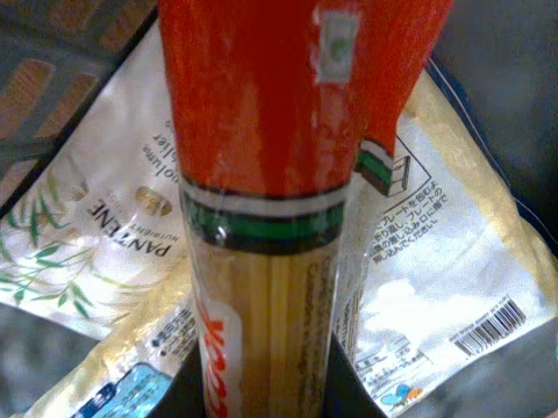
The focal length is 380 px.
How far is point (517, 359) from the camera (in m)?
0.169
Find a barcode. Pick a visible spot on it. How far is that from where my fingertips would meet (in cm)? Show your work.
Where the fingertips would meet: at (266, 343), depth ≈ 9.5 cm
Barcode: at (494, 326), depth ≈ 13.7 cm
Ahead = object depth − fingertip depth = 13.7 − 9.5 = 4.2 cm
Right of the fingertips ≈ 8.3 cm
Down from the fingertips ≈ 0.9 cm
Total distance = √(ahead² + right² + down²) = √(4.2² + 8.3² + 0.9²) = 9.3 cm
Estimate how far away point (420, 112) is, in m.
0.116
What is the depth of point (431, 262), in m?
0.128
